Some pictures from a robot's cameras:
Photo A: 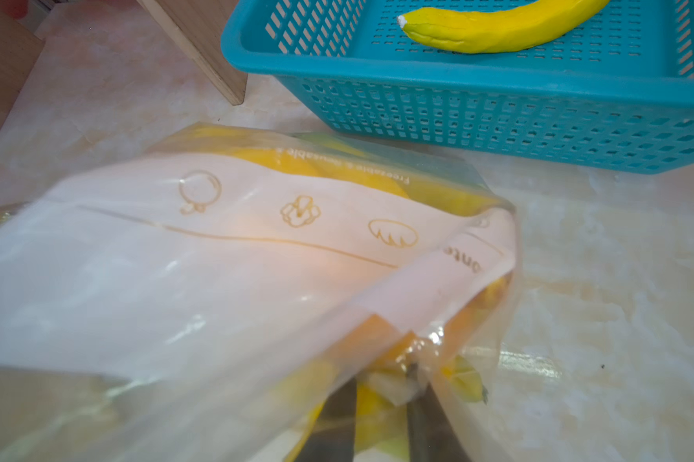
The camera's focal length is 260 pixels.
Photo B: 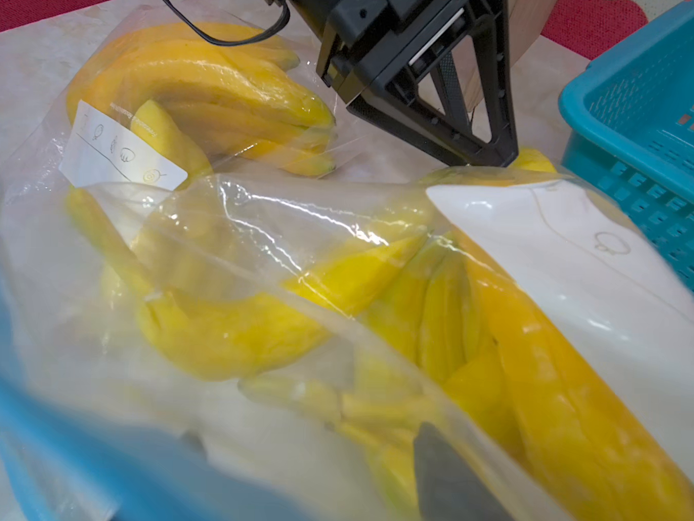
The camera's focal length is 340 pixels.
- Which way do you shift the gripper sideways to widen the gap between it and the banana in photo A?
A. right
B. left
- B
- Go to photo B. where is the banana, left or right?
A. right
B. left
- B
